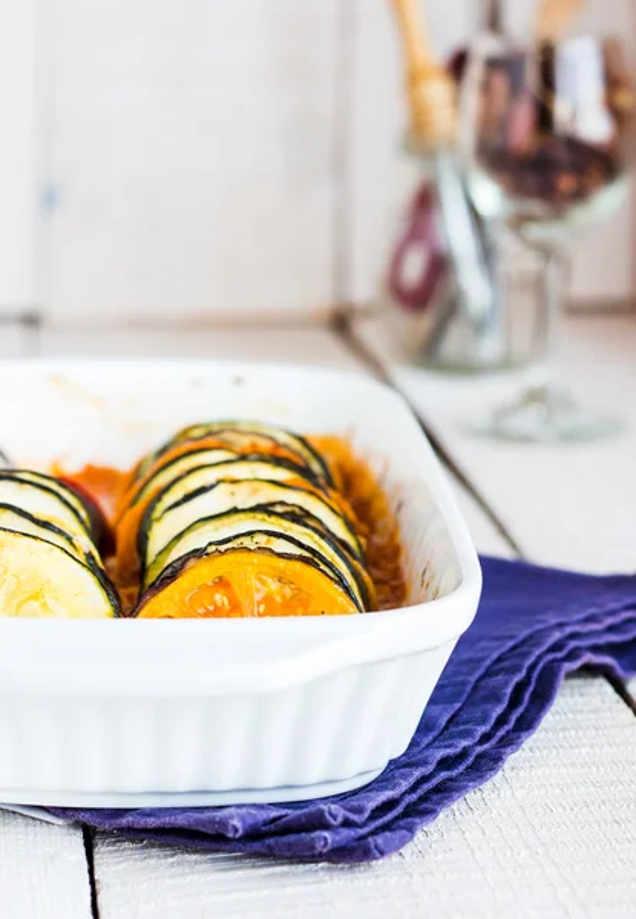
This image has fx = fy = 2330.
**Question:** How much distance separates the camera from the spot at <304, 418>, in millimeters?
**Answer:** 816 millimeters

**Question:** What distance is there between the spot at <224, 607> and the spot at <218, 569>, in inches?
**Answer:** 0.4 inches

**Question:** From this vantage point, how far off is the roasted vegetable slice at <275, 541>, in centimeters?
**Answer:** 60.8 centimeters

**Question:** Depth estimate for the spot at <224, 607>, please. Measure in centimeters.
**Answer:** 58.2 centimeters

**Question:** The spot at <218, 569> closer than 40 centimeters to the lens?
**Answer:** No

